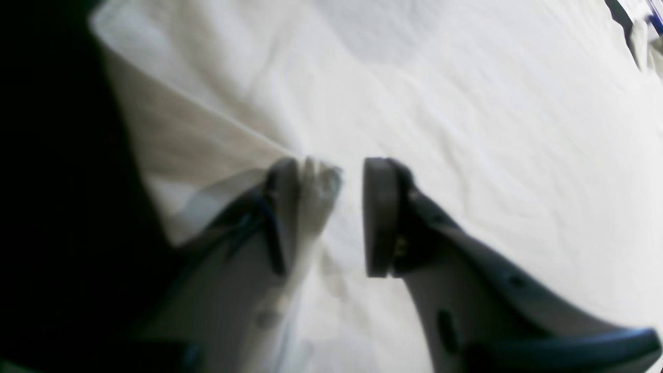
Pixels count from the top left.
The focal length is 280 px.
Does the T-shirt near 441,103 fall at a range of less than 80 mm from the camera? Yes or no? no
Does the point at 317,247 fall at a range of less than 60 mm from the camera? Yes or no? no
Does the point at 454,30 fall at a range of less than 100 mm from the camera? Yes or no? no
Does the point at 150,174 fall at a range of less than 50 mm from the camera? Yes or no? no
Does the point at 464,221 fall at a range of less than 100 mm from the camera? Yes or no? no
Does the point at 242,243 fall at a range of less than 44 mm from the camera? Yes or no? no
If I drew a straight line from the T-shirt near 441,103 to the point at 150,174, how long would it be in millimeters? about 173 mm
